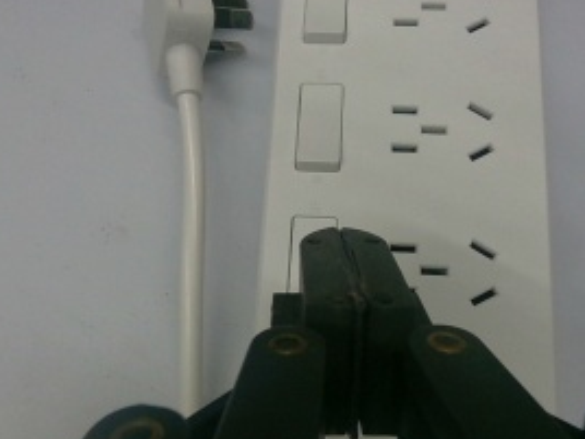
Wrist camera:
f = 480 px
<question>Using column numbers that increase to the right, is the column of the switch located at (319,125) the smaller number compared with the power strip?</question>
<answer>Yes.</answer>
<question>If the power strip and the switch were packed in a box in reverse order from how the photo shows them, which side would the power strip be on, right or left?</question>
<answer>Left.</answer>
